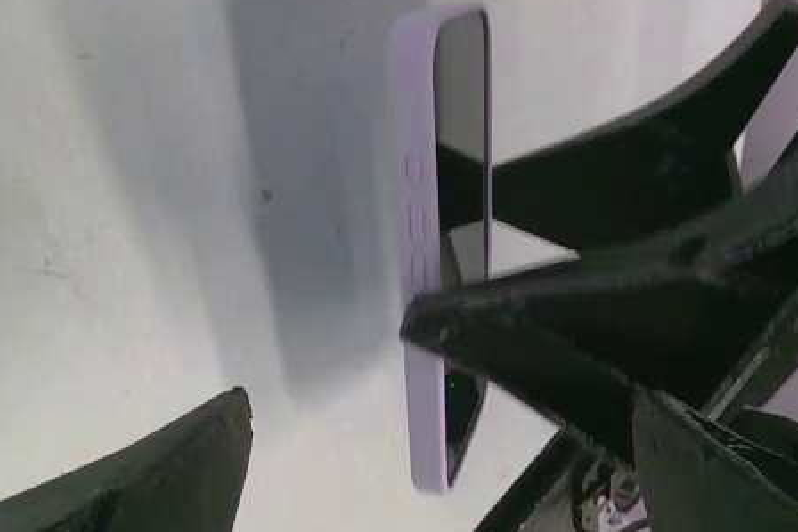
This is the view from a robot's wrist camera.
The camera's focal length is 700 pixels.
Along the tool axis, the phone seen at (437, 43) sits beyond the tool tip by 7.6 centimetres.
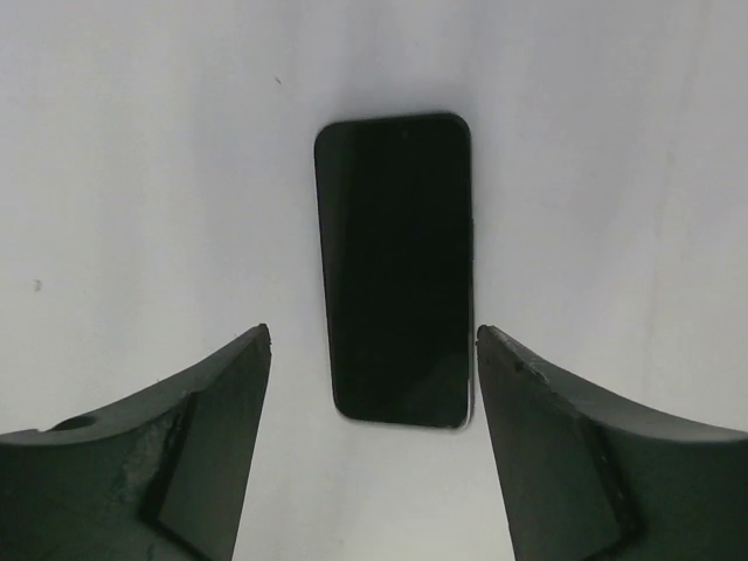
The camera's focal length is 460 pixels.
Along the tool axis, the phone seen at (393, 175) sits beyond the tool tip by 8.2 centimetres.
